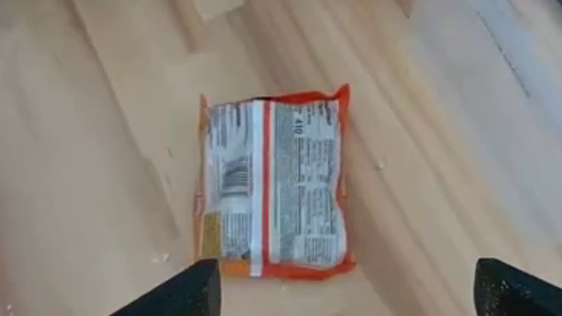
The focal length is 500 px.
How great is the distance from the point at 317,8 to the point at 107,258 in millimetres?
275

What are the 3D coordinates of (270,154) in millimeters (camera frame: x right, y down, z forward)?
(-7, -2, 365)

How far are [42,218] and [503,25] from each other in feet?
1.15

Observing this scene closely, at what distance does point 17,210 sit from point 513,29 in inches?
14.64

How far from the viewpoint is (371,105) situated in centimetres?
41.9

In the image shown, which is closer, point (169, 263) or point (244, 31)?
point (169, 263)

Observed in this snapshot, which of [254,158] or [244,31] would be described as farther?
[244,31]

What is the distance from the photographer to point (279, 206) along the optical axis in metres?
0.35

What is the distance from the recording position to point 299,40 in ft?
1.45

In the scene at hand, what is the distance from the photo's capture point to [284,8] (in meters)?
0.45

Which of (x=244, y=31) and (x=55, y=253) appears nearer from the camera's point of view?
(x=55, y=253)

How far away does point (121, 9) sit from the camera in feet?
1.49

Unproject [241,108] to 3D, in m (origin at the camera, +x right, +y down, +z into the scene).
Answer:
(-0.030, -0.037, 0.384)

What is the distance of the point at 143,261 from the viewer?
0.38 m

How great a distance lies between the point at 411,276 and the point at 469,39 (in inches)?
6.95

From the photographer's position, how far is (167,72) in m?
0.43

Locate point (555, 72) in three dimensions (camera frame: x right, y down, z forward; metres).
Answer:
(0.239, -0.074, 0.425)

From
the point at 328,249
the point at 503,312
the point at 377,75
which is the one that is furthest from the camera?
the point at 377,75

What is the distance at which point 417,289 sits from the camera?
14.49 inches

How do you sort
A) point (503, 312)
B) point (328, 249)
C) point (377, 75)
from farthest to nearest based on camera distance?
point (377, 75), point (328, 249), point (503, 312)

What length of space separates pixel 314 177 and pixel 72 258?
0.19m

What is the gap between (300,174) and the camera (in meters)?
0.36

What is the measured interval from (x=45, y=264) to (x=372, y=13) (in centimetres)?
34.1
